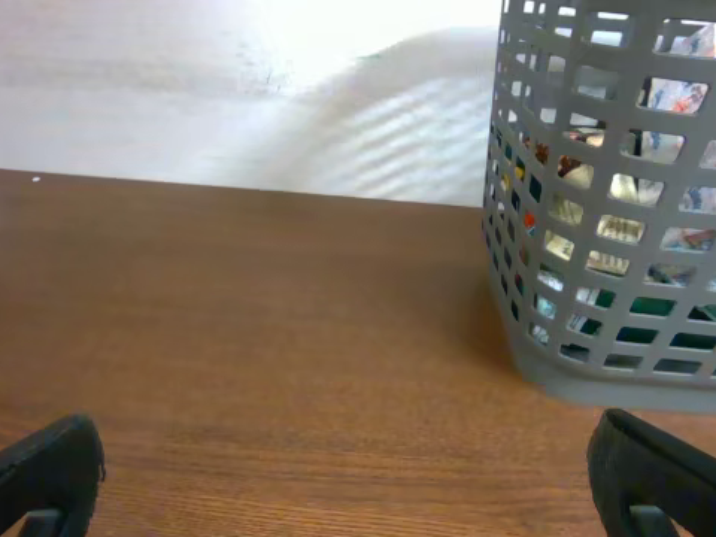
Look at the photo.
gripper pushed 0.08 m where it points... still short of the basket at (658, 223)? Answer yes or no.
yes
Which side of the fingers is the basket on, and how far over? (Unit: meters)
0.150 to the right
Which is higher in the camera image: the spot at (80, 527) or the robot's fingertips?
the robot's fingertips
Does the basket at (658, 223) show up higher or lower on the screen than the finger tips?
higher
